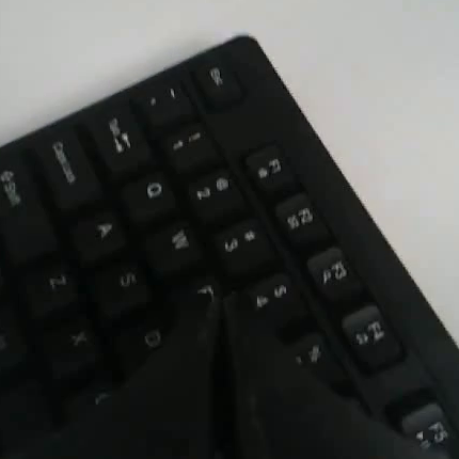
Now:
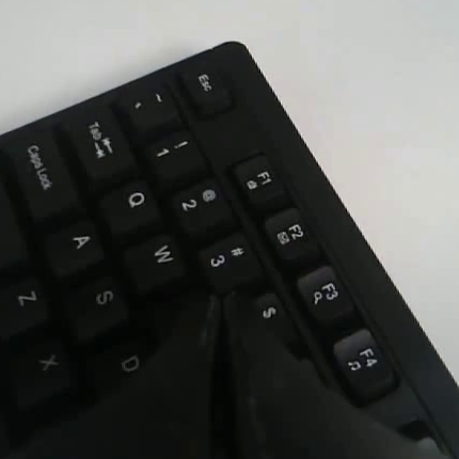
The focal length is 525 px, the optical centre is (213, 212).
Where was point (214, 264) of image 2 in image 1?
[228, 248]
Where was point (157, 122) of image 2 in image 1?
[172, 116]
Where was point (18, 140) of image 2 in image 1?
[43, 138]
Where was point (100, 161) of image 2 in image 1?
[120, 155]
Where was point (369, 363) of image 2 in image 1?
[377, 335]
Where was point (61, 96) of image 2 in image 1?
[83, 96]
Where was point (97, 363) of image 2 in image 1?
[122, 340]
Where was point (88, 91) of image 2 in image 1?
[108, 90]
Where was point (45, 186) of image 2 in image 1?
[70, 180]
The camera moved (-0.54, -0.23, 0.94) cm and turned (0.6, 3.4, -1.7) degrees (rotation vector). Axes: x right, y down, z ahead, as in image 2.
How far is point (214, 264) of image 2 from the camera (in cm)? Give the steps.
Match in image 1: (228, 248)
Lens distortion: small
Without the rotation = (228, 248) rotated by (-0.6, -3.4, 1.7) degrees = (196, 254)
Disparity in x = 196 - 214 = -18 px
Pixels from centre = 196 - 213 = -17 px
Depth = (focal length · move right - pixels from centre · move ahead) / disparity = (525 · (-0.54) - (-17) · 0.94) / (-18) = (-283.5 - (-15.98)) / (-18) = -267.52 / (-18) = 14.9 cm
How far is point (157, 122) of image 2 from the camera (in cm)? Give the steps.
Match in image 1: (172, 116)
Lens distortion: small
Without the rotation = (172, 116) rotated by (-0.6, -3.4, 1.7) degrees = (143, 119)
Disparity in x = 143 - 157 = -14 px
Pixels from centre = 143 - 213 = -70 px
Depth = (focal length · move right - pixels from centre · move ahead) / disparity = (525 · (-0.54) - (-70) · 0.94) / (-14) = (-283.5 - (-65.8)) / (-14) = -217.7 / (-14) = 15.5 cm
